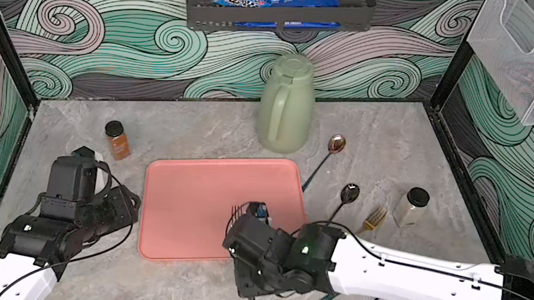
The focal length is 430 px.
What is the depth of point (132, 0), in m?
1.043
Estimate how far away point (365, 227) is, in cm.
96.4
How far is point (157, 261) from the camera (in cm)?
92.1
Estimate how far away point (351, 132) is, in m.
1.174
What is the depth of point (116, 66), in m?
1.209
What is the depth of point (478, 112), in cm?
110.3
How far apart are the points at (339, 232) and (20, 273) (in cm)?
38.8
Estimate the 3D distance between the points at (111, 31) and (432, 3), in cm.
80.2
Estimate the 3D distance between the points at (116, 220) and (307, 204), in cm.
50.2
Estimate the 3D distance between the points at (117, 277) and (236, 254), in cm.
39.1
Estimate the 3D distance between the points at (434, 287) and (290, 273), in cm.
16.7
